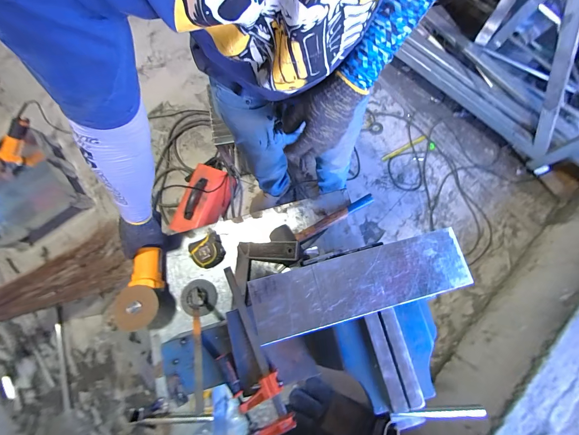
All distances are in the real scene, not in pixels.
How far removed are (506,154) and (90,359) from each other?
7.153 ft

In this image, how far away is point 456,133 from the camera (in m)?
1.325

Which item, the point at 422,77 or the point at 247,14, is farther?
the point at 422,77

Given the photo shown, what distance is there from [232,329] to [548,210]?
1.561 m

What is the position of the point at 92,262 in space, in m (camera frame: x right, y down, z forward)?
(-0.911, 0.209, 1.214)

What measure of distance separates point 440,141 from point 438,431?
4.021 ft

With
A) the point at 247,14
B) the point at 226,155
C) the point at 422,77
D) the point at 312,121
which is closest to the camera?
the point at 247,14

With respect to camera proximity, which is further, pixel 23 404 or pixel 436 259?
pixel 23 404

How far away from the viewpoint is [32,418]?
1090 millimetres

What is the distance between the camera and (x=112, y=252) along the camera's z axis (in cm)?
126.1

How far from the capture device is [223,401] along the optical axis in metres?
0.608

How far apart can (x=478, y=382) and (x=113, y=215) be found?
1.708 m

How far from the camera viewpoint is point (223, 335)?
0.511 metres

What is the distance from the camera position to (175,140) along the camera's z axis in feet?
4.431

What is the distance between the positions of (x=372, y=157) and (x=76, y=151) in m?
1.610

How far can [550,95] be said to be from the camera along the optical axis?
37.10 inches

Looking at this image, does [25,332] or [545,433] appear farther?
[25,332]

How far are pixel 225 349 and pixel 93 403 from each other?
1055mm

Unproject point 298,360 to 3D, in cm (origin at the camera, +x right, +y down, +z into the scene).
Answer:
(1.8, 26.2, 47.6)

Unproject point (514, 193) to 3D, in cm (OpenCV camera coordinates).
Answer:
(111.4, -11.8, 124.8)

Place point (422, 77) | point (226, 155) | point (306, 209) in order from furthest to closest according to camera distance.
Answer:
point (422, 77) > point (226, 155) > point (306, 209)

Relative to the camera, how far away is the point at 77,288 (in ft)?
3.945

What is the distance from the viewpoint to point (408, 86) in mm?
1377
